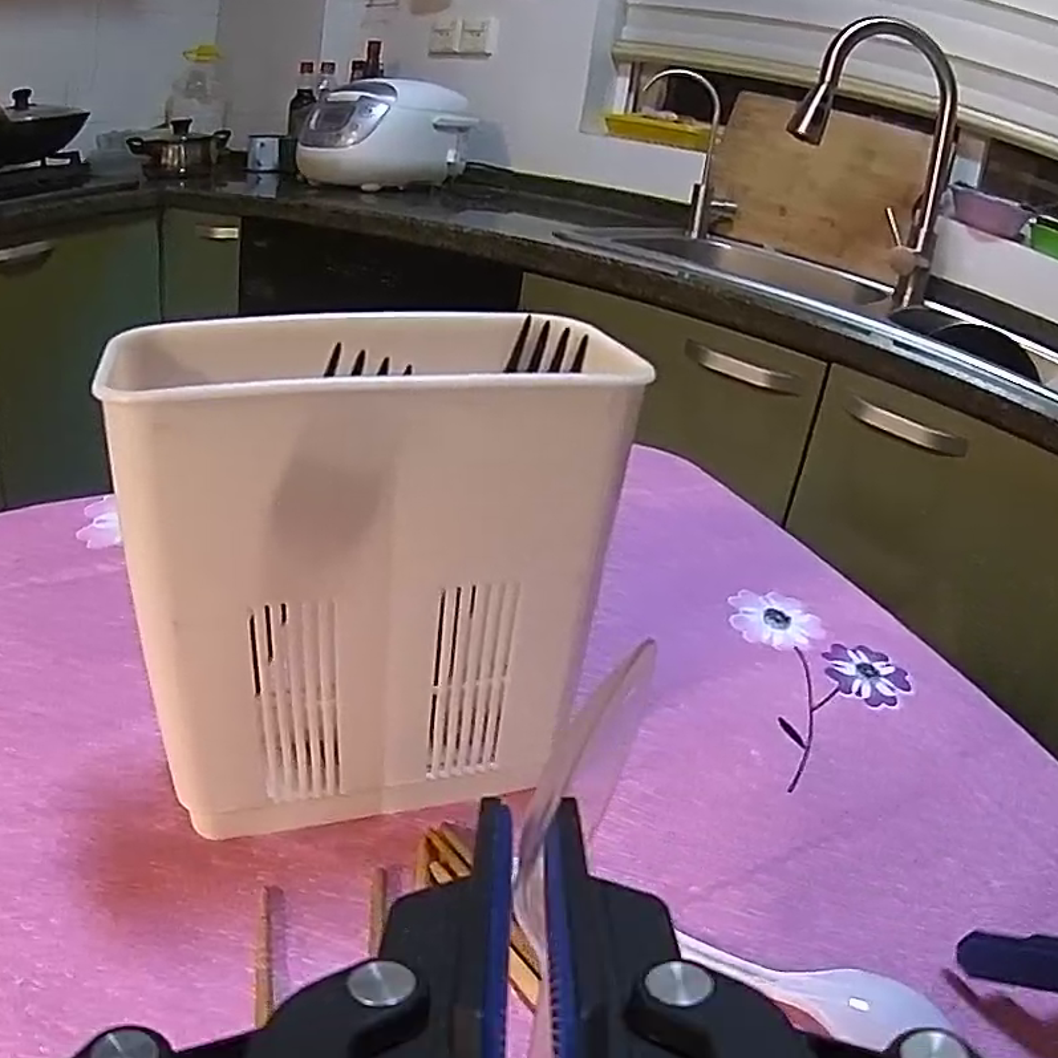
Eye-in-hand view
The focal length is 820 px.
Distance of the cream utensil holder from the lens? Answer in cm. Just the number.
21.3
Tell me if the cream utensil holder would slide into a 33 cm opening without touching the sides. (Y/N)
Y
